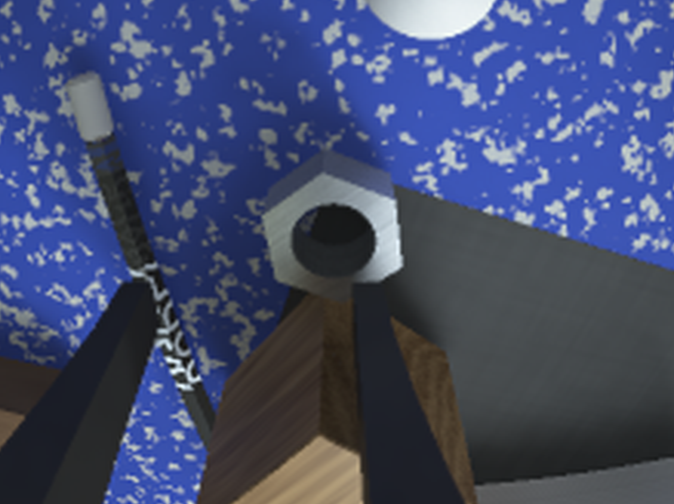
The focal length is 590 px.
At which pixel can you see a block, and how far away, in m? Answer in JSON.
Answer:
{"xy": [309, 447], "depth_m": 0.095}

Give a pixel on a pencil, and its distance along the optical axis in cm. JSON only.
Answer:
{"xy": [136, 241], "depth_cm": 12.4}

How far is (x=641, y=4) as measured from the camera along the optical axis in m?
0.103

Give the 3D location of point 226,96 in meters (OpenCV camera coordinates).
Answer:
(-0.022, -0.031, 0.115)

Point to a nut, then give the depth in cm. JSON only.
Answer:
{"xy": [318, 256], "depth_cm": 12.6}

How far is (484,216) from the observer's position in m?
0.128

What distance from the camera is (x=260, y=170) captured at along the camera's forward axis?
0.123 m

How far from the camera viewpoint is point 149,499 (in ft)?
0.603

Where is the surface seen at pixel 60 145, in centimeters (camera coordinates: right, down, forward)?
(-6.2, -2.2, 12.0)

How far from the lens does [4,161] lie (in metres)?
0.122

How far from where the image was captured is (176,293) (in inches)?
5.49

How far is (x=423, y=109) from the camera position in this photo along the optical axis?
116 millimetres

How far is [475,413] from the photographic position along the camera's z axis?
6.26 inches
